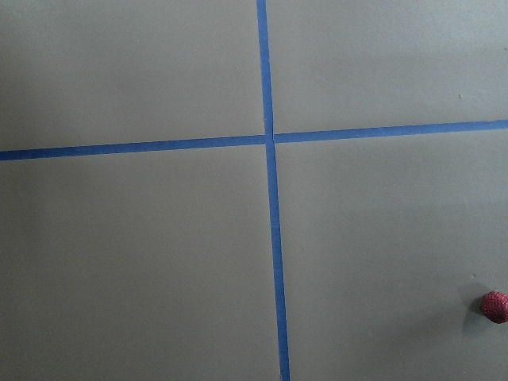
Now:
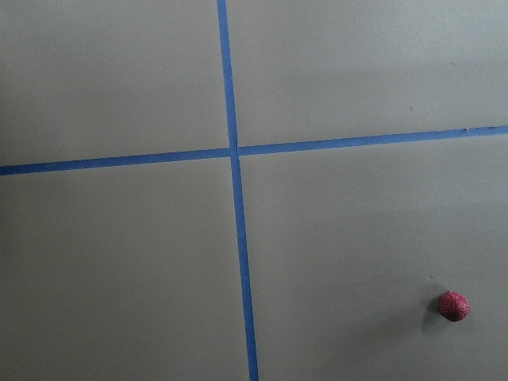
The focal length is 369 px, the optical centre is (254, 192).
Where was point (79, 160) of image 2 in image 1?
[109, 145]
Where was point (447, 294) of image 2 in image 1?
[492, 294]
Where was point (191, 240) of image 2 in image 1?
[223, 231]
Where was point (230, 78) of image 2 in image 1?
[267, 60]
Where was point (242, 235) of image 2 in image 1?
[276, 226]
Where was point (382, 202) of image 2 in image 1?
[425, 196]
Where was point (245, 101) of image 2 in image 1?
[282, 85]
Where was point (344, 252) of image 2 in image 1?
[383, 246]
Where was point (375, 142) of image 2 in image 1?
[420, 131]
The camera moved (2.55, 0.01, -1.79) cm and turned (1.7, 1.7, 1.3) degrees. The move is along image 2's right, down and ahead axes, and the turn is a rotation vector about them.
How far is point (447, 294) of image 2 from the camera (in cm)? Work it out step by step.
Match in image 1: (492, 294)
Lens distortion: small
Corrected for the turn = (492, 294) rotated by (-1.7, -1.7, -1.3) degrees = (481, 299)
Disparity in x = 481 - 447 = 34 px
Pixels from centre = 481 - 254 = 227 px
Depth = (focal length * move right - pixels from centre * move ahead) / disparity = (369 * 2.55 - 227 * (-1.79)) / 34 = (940.95 - (-406.33)) / 34 = 1347.28 / 34 = 39.6 cm
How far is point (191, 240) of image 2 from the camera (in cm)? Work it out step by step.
Match in image 1: (223, 231)
Lens distortion: small
Corrected for the turn = (223, 231) rotated by (-1.7, -1.7, -1.3) degrees = (213, 243)
Disparity in x = 213 - 191 = 22 px
Pixels from centre = 213 - 254 = -41 px
Depth = (focal length * move right - pixels from centre * move ahead) / disparity = (369 * 2.55 - (-41) * (-1.79)) / 22 = (940.95 - 73.39) / 22 = 867.56 / 22 = 39.4 cm
